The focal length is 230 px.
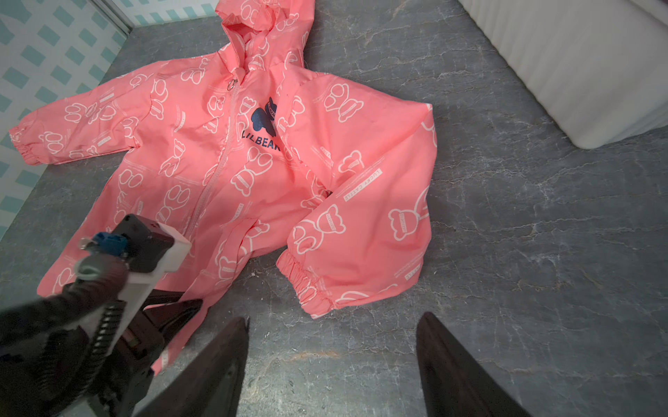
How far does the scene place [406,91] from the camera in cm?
34.2

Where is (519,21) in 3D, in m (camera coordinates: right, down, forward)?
(0.218, -0.196, 0.266)

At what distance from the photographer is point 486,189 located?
266 millimetres

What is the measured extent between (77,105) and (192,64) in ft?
0.933

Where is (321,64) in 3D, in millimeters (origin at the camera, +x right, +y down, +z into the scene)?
(-14, -227, 406)

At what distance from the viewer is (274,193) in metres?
0.320

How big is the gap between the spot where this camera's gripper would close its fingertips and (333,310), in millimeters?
176

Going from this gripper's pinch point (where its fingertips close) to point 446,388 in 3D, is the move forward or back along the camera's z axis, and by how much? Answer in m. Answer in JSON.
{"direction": "back", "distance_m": 0.019}

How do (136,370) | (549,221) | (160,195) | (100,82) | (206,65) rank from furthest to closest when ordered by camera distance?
(100,82) > (206,65) > (160,195) > (549,221) > (136,370)

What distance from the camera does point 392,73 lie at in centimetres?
36.0

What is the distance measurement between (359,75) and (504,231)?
0.288 m

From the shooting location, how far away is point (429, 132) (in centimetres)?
22.8

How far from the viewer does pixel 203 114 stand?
41.6 centimetres

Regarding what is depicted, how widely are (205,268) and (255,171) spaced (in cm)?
13.9

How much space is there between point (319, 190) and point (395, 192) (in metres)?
0.103

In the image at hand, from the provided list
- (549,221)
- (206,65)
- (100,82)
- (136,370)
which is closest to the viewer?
(136,370)

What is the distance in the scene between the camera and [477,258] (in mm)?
245

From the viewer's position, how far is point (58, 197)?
0.459 meters

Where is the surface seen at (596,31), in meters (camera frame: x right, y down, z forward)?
(0.224, -0.136, 0.196)

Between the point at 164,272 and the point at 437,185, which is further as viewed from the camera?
the point at 437,185

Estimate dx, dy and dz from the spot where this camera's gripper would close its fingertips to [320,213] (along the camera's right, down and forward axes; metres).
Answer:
(-0.010, -0.043, 0.150)

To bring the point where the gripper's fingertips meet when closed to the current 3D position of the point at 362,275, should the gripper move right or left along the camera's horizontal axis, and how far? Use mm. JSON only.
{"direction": "right", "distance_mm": 33}

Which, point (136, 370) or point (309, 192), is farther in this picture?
point (309, 192)

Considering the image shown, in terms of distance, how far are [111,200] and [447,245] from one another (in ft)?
1.726

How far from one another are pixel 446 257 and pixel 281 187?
0.218 m

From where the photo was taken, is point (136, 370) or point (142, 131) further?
point (142, 131)

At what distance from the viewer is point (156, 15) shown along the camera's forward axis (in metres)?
0.624
